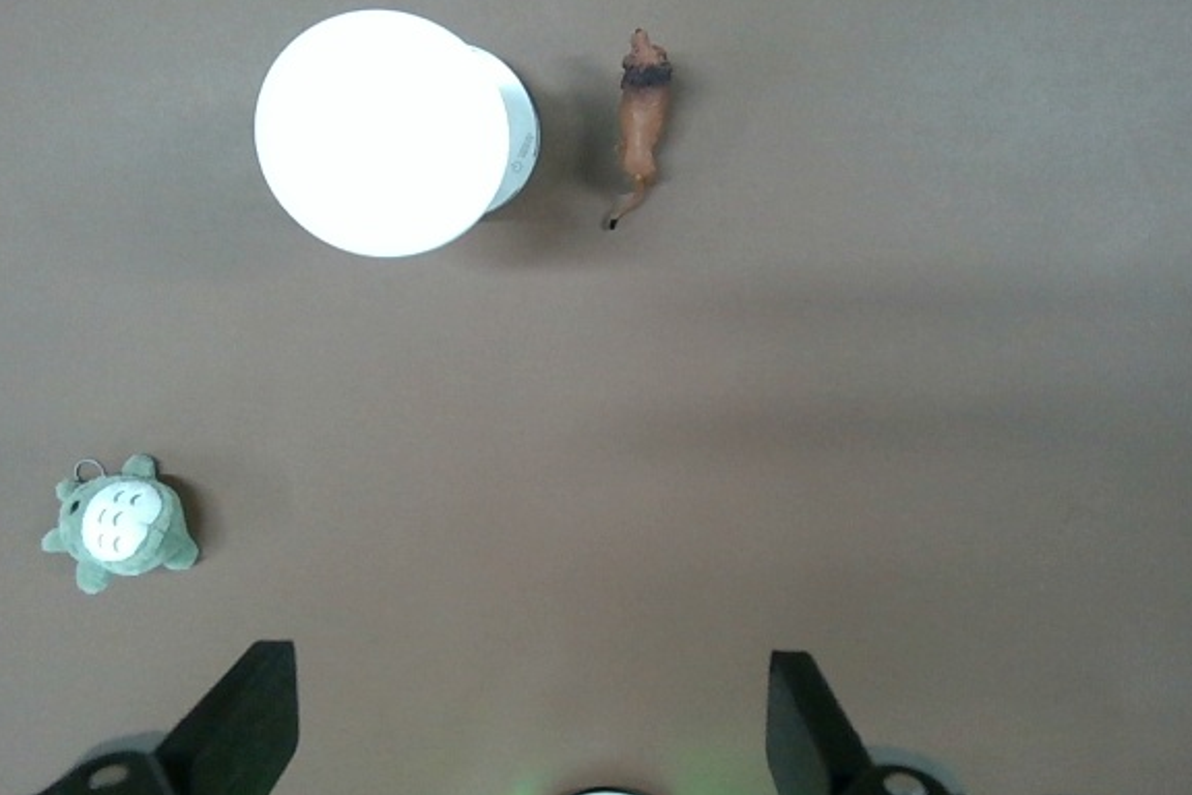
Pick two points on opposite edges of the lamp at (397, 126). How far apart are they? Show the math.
Actual size ≈ 11.2 cm
Opposite edges: (332, 243), (450, 31)
Size in pixels = √((450 - 332)² + (243 - 31)²) = 243 px
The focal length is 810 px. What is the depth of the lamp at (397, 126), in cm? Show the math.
Depth = focal length × actual size / size in pixels = 810 × 11.2 / 243 = 37.3 cm
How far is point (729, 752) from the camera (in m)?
0.712
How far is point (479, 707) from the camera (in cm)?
70.2
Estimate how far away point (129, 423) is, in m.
0.640
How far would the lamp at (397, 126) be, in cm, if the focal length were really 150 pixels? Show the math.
Depth = focal length × actual size / size in pixels = 150 × 11.2 / 243 = 6.9 cm
